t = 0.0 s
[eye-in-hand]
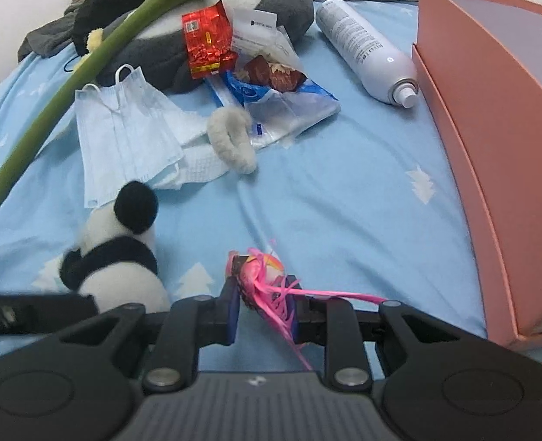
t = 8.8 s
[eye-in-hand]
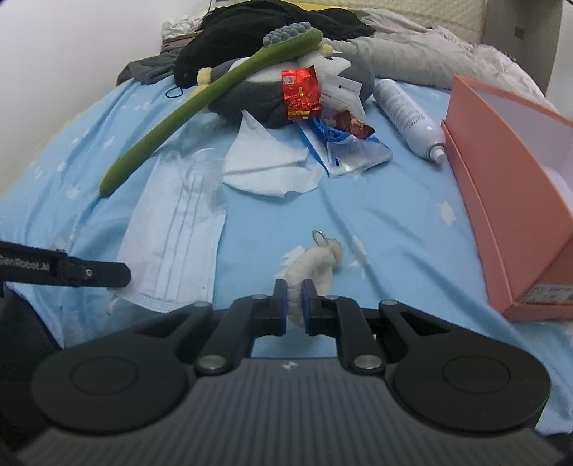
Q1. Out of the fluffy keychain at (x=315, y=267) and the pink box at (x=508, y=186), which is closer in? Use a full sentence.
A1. When the fluffy keychain at (x=315, y=267) and the pink box at (x=508, y=186) are compared by distance to the camera, the closer is the fluffy keychain.

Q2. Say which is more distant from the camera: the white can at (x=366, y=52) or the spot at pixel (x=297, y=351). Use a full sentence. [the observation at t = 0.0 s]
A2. Of the two, the white can at (x=366, y=52) and the spot at pixel (x=297, y=351), the farther is the white can at (x=366, y=52).

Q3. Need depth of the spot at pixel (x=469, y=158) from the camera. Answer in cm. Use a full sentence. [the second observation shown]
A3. Looking through the camera, the spot at pixel (x=469, y=158) is about 27.4 centimeters away.

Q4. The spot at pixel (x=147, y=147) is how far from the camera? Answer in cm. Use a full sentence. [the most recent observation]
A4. The range from the camera to the spot at pixel (x=147, y=147) is 32.0 centimeters.

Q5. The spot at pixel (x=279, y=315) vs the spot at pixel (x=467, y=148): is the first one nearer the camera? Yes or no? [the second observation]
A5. Yes

